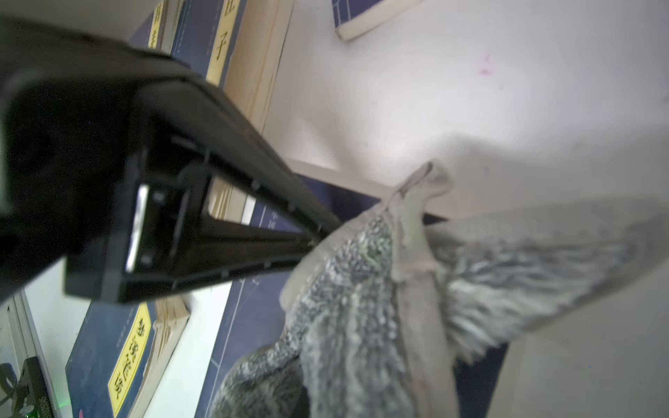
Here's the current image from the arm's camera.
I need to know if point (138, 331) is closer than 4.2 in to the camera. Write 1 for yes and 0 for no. 0
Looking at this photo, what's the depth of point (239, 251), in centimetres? 9 cm.
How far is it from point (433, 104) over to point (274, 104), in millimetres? 110 mm.
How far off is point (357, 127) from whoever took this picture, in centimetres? 12 cm.
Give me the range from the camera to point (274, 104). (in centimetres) 17 cm.
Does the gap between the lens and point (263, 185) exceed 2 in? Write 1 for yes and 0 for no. 1
